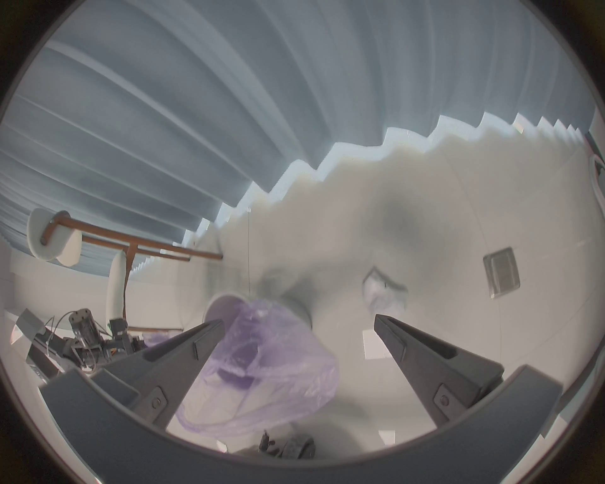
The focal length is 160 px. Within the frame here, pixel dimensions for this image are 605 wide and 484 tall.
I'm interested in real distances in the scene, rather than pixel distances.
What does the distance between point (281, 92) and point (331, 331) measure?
2.073 ft

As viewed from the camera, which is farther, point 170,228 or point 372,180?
point 170,228

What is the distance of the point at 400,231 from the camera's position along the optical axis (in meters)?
0.40

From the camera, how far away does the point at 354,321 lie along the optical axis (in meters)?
0.40

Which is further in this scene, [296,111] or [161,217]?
[161,217]

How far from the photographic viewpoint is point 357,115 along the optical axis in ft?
1.31

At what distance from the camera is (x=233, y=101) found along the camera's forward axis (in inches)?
13.48

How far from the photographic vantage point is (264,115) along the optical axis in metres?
0.41

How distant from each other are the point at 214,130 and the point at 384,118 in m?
0.48

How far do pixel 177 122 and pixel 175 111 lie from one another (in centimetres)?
3.1

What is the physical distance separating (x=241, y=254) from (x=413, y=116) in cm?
80.6

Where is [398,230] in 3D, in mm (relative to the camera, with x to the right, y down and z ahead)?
(261, -31, 402)

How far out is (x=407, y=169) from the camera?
0.42m

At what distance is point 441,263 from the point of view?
329 mm

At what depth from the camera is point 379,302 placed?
0.36 meters

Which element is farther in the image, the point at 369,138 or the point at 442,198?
the point at 369,138

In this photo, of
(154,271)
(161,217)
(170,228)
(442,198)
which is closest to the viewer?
(442,198)

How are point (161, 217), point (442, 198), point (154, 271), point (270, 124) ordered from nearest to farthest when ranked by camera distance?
1. point (442, 198)
2. point (270, 124)
3. point (161, 217)
4. point (154, 271)

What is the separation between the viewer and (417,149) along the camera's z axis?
0.41 meters

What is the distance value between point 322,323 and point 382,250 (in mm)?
268

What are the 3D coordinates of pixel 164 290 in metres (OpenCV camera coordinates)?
(-1.001, 0.355, 0.949)

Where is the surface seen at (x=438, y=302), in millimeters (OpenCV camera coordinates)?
(331, 147, 311)

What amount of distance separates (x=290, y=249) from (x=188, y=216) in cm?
62.9
